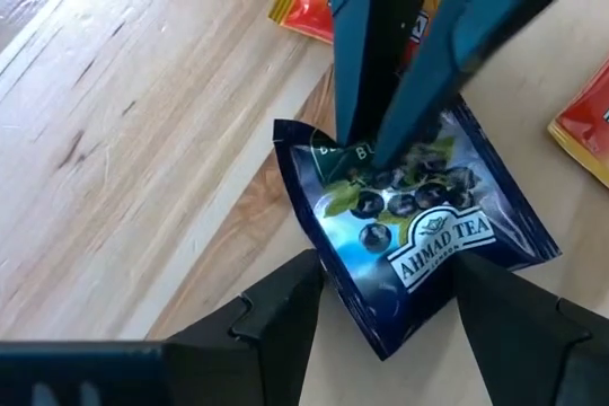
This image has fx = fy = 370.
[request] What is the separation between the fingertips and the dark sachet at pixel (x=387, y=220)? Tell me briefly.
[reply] Measured at the fingertips, my distance to the dark sachet at pixel (x=387, y=220) is 15 millimeters.
